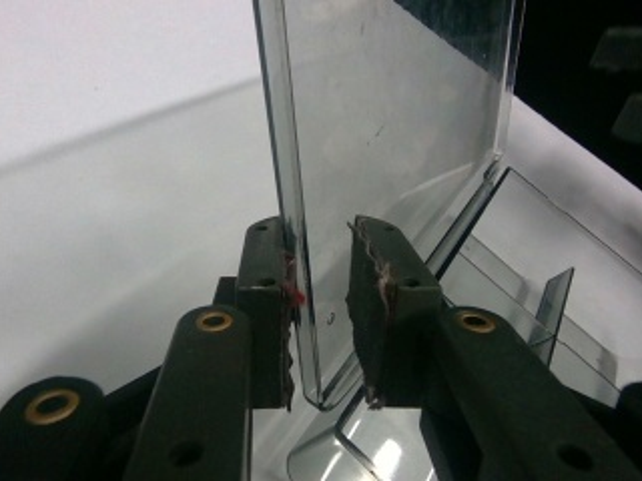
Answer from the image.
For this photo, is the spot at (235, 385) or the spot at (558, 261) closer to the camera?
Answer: spot at (235, 385)
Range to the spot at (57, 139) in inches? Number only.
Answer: 6.8
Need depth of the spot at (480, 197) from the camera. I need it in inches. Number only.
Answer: 7.6
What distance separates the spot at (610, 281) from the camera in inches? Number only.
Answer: 9.5
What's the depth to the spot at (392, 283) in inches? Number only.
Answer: 3.1
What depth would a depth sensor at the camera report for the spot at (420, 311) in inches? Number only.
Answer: 3.0
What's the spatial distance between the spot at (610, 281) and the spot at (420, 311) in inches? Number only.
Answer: 8.3
